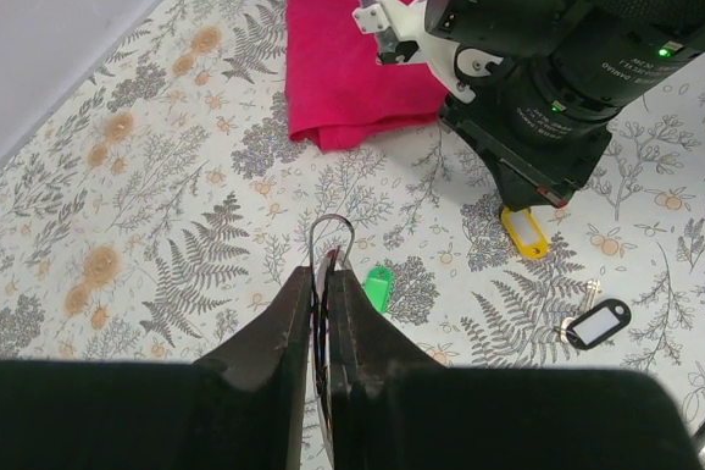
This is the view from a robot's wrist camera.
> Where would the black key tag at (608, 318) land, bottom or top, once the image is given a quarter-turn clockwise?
bottom
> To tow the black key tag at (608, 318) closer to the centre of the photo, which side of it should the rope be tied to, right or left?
left
